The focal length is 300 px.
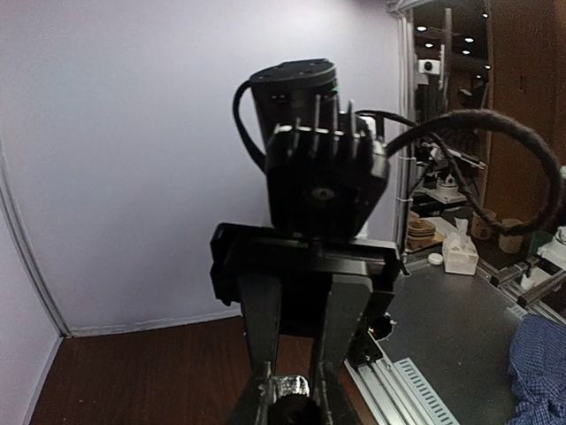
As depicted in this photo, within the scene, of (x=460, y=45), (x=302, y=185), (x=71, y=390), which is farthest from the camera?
(x=460, y=45)

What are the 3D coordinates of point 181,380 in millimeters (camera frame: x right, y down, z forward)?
(-226, 328, 528)

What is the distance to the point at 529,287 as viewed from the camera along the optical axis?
0.66 metres

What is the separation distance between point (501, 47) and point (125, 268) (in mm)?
3115

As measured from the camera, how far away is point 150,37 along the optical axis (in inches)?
19.39

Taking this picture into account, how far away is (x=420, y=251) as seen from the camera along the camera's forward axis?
913 mm

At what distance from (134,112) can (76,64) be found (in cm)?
19.0

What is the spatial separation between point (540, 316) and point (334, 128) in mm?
805

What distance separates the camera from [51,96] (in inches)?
18.60

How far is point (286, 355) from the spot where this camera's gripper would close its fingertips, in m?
0.55

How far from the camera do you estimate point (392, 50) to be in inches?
24.44

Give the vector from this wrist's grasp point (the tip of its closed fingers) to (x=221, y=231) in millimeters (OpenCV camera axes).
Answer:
(-37, -48, 57)

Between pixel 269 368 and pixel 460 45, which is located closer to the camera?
pixel 269 368

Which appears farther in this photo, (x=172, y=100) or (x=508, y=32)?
(x=508, y=32)

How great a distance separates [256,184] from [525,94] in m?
2.60

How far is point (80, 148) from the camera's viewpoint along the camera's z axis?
1.748 ft

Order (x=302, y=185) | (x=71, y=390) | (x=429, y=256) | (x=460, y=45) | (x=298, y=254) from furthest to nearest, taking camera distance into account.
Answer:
(x=460, y=45), (x=429, y=256), (x=71, y=390), (x=298, y=254), (x=302, y=185)

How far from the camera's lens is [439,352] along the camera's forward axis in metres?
0.54

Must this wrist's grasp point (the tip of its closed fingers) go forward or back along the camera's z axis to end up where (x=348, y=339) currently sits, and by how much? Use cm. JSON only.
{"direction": "forward", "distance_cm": 2.5}

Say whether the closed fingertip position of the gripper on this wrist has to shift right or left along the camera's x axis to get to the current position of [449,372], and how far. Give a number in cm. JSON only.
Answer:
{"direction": "right", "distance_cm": 31.5}

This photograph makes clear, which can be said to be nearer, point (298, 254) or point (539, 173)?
point (298, 254)

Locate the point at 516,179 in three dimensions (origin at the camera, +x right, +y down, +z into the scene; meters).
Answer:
(2.037, -0.380, 2.151)

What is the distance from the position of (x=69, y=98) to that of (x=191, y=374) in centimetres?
65.2

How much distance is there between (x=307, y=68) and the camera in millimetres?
182

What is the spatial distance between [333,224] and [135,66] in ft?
2.02

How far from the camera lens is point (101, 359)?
560mm

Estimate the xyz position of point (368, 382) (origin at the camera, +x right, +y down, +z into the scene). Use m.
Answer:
(0.148, 0.308, 0.502)
